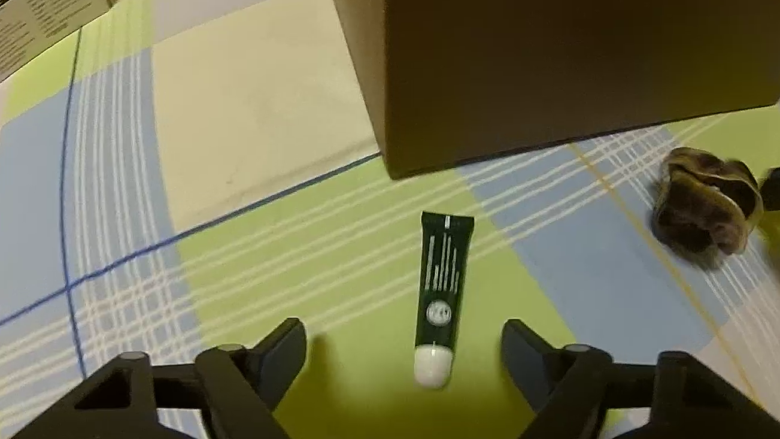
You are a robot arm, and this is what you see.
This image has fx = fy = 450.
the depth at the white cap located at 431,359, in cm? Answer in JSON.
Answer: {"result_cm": 17}
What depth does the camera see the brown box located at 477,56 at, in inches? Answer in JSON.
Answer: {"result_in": 6}
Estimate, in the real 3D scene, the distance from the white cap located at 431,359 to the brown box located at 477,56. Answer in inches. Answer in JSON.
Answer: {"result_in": 5}
